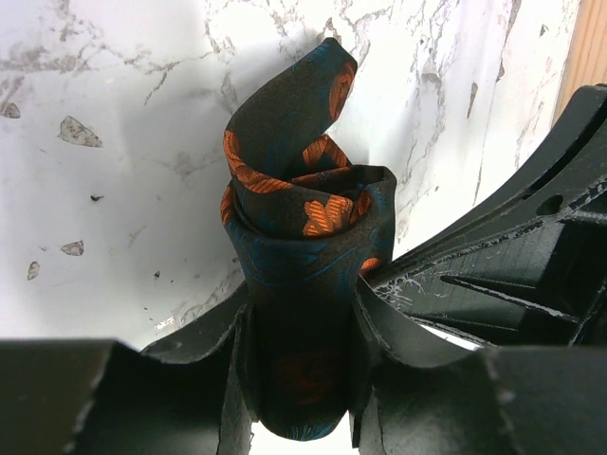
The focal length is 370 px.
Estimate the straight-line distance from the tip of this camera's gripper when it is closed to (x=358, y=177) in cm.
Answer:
4.6

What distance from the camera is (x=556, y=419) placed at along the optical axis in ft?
0.097

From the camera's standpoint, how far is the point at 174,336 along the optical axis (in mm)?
81

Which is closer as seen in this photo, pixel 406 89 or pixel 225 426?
pixel 225 426

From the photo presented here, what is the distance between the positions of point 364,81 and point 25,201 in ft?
0.444

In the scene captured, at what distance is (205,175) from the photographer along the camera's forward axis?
0.130 m

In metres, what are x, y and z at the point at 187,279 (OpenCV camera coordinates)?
(-0.045, 0.018, 0.137)

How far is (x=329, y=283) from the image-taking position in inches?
3.88

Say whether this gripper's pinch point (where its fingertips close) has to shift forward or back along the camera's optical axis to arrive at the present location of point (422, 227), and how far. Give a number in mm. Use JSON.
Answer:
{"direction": "forward", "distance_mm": 80}

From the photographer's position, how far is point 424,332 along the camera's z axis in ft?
0.268

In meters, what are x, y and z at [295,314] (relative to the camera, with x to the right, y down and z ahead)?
(-0.004, 0.023, 0.100)

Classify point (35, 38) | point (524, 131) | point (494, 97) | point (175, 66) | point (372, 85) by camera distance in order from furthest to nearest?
point (524, 131), point (494, 97), point (372, 85), point (175, 66), point (35, 38)

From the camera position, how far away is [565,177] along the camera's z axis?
127 millimetres

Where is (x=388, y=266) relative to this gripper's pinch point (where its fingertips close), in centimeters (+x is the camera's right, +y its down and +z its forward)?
(3.6, -0.2, 0.9)

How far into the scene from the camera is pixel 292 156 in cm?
13.3

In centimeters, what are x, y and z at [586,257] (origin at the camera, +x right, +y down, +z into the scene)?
(10.0, 1.0, 13.2)

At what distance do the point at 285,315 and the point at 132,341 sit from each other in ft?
0.212

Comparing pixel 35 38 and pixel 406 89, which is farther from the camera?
pixel 406 89

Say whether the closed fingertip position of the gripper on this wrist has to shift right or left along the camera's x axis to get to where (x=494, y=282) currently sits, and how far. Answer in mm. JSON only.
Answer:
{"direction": "right", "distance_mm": 75}

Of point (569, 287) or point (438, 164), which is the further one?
point (438, 164)

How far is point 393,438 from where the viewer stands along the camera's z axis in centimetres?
6.0

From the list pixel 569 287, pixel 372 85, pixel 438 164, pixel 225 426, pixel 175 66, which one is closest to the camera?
pixel 225 426

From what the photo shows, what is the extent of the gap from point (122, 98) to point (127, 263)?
51 mm

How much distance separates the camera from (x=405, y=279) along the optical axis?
15.2 cm

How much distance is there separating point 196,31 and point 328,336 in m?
0.101
